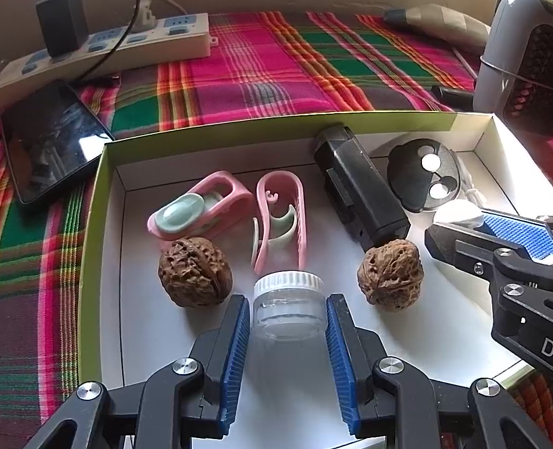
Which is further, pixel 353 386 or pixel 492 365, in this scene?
pixel 492 365

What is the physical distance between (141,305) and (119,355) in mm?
25

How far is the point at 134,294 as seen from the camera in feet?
0.43

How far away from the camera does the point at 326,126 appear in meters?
0.16

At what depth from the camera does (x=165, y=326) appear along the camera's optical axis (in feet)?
0.41

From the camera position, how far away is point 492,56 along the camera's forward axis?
185 millimetres

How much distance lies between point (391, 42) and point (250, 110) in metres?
0.25

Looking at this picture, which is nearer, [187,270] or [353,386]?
[353,386]

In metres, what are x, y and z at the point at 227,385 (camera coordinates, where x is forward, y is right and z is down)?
(0.074, -0.013, 0.041)

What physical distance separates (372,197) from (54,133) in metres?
0.22

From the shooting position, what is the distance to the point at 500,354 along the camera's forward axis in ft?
0.39

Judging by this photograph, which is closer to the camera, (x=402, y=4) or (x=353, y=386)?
(x=353, y=386)

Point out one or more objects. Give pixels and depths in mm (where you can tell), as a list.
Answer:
- white box [104,233]: 124 mm
- clear jar [288,306]
- tabletop [287,76]: 253 mm

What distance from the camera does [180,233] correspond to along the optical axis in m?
0.13

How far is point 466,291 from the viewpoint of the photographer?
14.0 centimetres

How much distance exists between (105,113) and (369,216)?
20.7 cm

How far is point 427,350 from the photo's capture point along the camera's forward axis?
0.12m

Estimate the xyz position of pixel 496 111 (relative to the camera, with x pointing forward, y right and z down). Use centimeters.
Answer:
(20.5, 17.8, -9.2)
